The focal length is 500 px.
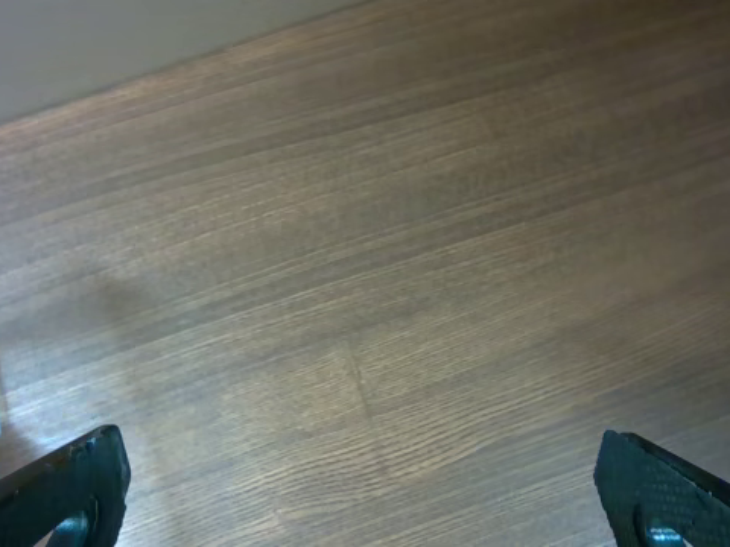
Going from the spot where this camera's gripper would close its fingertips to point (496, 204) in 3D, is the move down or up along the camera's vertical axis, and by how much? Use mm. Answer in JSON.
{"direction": "up", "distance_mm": 88}

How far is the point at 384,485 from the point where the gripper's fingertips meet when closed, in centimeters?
24.4

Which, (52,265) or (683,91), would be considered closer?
(52,265)

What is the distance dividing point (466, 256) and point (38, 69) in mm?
368

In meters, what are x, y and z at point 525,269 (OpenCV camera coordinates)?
(0.118, -0.003, 0.360)

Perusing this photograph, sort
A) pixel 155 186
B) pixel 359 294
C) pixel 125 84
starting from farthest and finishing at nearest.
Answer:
pixel 125 84, pixel 155 186, pixel 359 294

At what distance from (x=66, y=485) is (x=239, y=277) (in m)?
0.297

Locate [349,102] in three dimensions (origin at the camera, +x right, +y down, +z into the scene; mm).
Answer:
(-13, -144, 416)

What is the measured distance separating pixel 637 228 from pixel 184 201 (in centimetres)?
35.0

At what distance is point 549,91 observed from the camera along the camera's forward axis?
41.2cm

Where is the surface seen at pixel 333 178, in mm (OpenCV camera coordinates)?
(-24, -75, 392)

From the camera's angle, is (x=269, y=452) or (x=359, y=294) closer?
(x=269, y=452)

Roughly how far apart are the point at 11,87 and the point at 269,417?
0.339 metres

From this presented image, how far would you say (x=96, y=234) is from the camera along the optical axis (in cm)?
38.4

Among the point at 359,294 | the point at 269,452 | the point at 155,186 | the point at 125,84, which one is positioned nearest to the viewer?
the point at 269,452

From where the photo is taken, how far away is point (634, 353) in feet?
1.104

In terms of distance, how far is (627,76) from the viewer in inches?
16.28

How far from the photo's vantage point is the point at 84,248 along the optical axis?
38.1cm

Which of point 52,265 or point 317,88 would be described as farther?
point 317,88

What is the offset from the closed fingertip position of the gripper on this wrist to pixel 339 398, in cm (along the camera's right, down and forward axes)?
(-1.8, 5.1, 24.0)

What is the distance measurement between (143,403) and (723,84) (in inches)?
20.60

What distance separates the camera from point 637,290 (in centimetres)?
35.1

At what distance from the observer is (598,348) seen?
33.9cm

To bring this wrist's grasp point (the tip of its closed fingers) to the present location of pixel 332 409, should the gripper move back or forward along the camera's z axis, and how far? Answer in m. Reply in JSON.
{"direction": "forward", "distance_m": 0.238}

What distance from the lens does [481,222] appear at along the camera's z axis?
0.374 m

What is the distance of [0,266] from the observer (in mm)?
378

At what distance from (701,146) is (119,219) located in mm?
467
